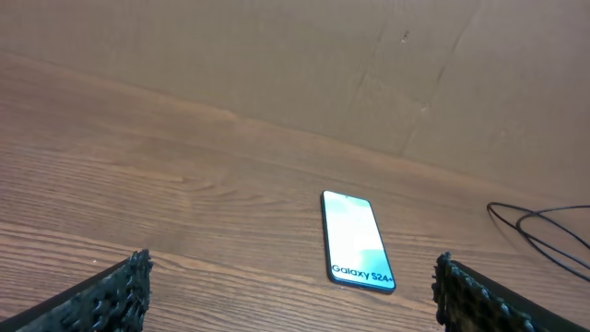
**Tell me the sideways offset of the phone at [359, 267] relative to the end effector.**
7.1 centimeters to the right

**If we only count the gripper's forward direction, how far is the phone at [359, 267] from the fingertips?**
approx. 17.7 centimeters

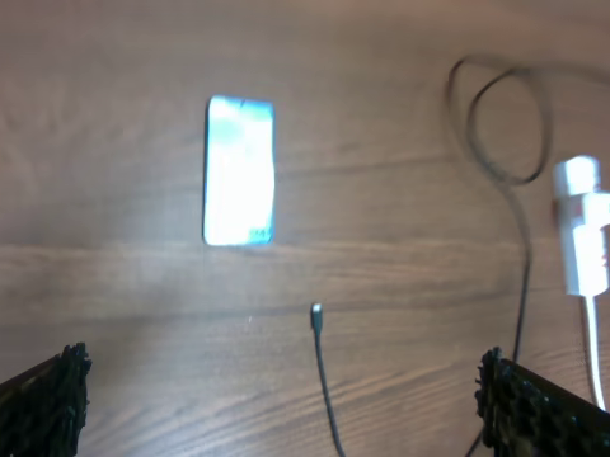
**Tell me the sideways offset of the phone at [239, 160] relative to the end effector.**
5.2 centimeters to the left

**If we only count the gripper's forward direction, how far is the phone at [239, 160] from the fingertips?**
approx. 37.0 centimeters

